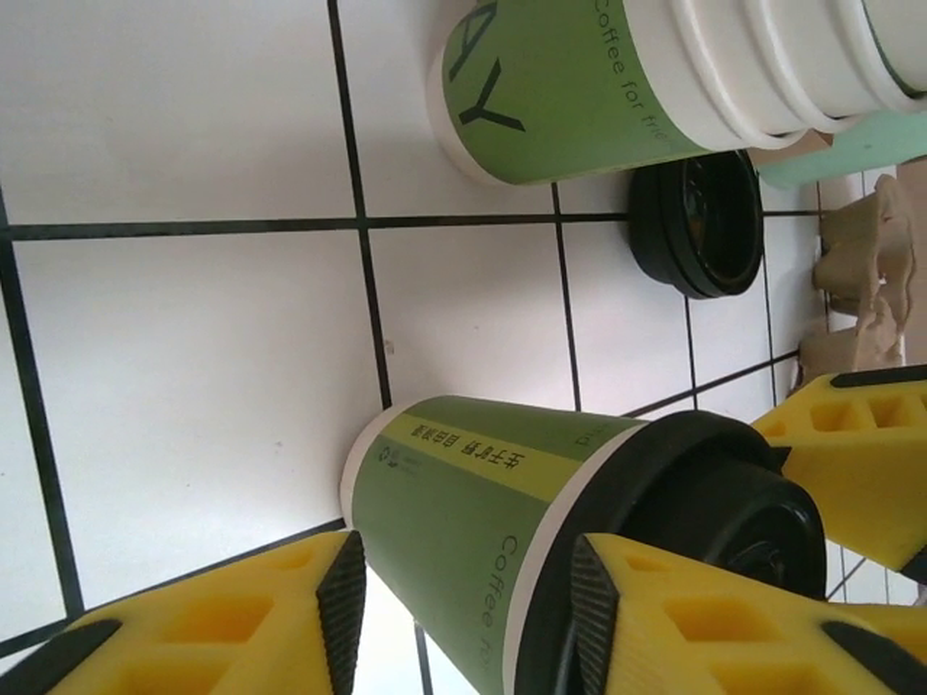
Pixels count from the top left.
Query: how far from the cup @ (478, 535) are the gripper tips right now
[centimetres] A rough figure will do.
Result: 3 cm
